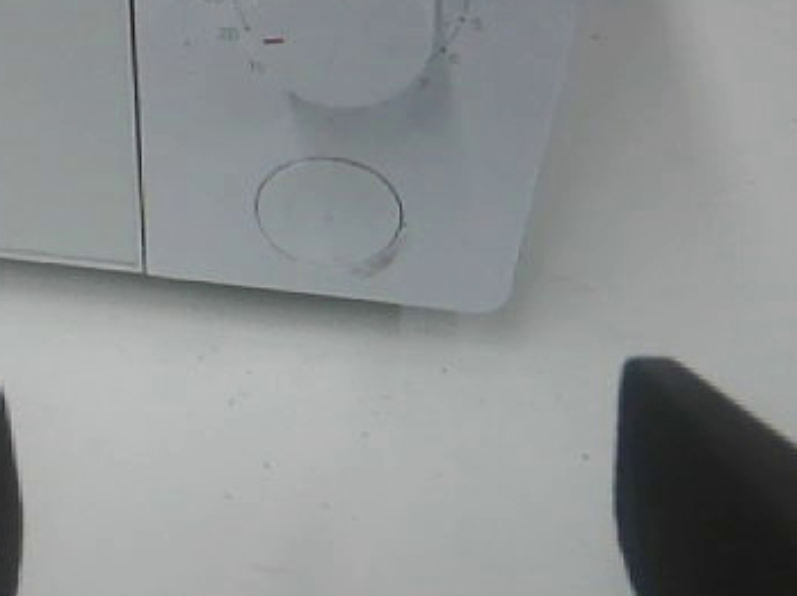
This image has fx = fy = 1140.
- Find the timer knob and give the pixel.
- (348, 7)
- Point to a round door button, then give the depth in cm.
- (332, 218), 27.3 cm
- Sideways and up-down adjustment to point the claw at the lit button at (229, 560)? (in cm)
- Not in frame
